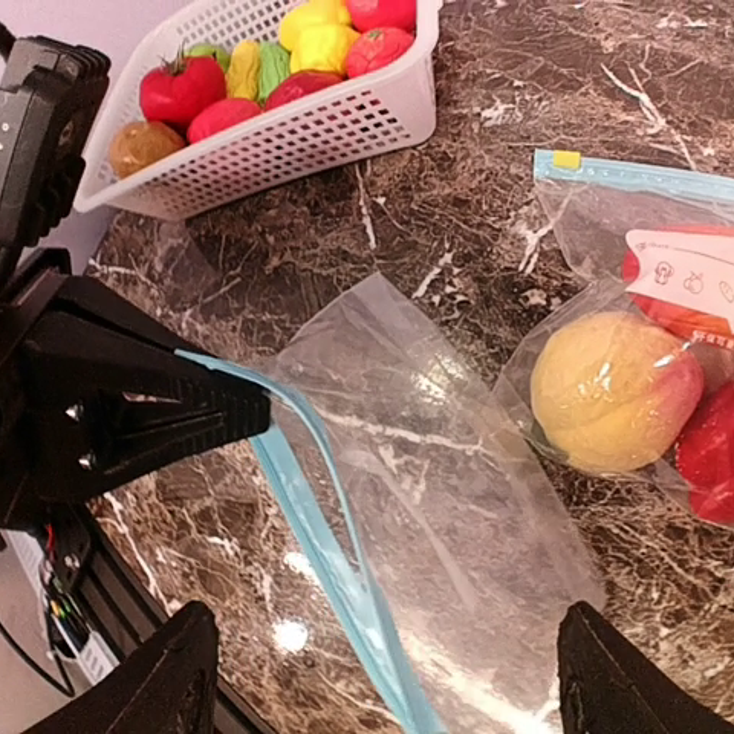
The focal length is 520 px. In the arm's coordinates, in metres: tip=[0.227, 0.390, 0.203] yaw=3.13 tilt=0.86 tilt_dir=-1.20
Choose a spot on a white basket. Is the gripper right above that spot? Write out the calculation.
White basket: pixel (378, 113)
Going straight down, the gripper lands at: (534, 572)
Offset right in the picture ≈ -0.062 m
Offset up in the picture ≈ 0.282 m
Picture right, in the arm's axes = (cos(yaw), sin(yaw)) = (cos(3.13), sin(3.13)) = (-1.000, 0.012)
Picture up, in the arm's axes = (-sin(yaw), cos(yaw)) = (-0.012, -1.000)
Move = offset right · picture right + offset up · picture up = -0.062 · (-1.000, 0.012) + 0.282 · (-0.012, -1.000) = (0.059, -0.283) m
Target = tip + move = (0.227, 0.390) + (0.059, -0.283) = (0.286, 0.107) m
Length of the move = √(0.059² + (-0.283)²) = 0.289 m
Lined up (within 0.02 m)? 0.289 ≥ 0.02, so no
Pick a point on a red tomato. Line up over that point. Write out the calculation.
Red tomato: pixel (178, 90)
Going straight down, the gripper lands at: (534, 572)
Offset right in the picture ≈ -0.234 m
Offset up in the picture ≈ 0.368 m
Picture right, in the arm's axes = (cos(yaw), sin(yaw)) = (cos(3.13), sin(3.13)) = (-1.000, 0.012)
Picture up, in the arm's axes = (-sin(yaw), cos(yaw)) = (-0.012, -1.000)
Move = offset right · picture right + offset up · picture up = -0.234 · (-1.000, 0.012) + 0.368 · (-0.012, -1.000) = (0.230, -0.371) m
Target = tip + move = (0.227, 0.390) + (0.230, -0.371) = (0.457, 0.019) m
Length of the move = √(0.230² + (-0.371)²) = 0.437 m
Lined up before the move (within 0.02 m)? 0.437 ≥ 0.02, so no
